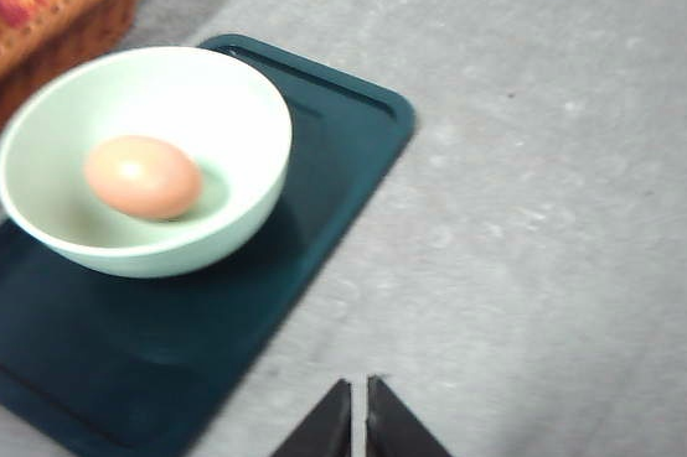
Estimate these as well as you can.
Input: How wide is the egg, so I know how far to open the claw?
Output: 4.0 centimeters.
